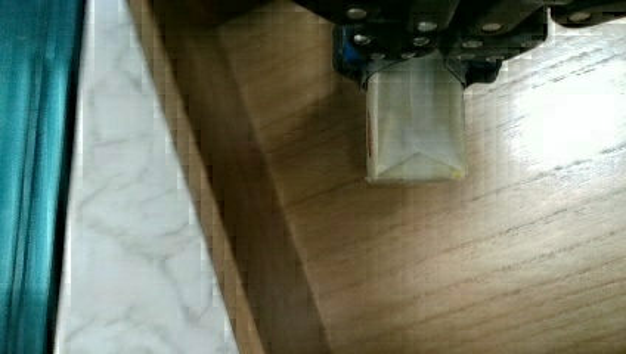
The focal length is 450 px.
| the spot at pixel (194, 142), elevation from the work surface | 8.4 centimetres. |
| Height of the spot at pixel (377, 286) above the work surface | 0.0 centimetres. |
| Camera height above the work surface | 22.8 centimetres. |
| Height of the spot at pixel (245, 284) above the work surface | 8.0 centimetres. |
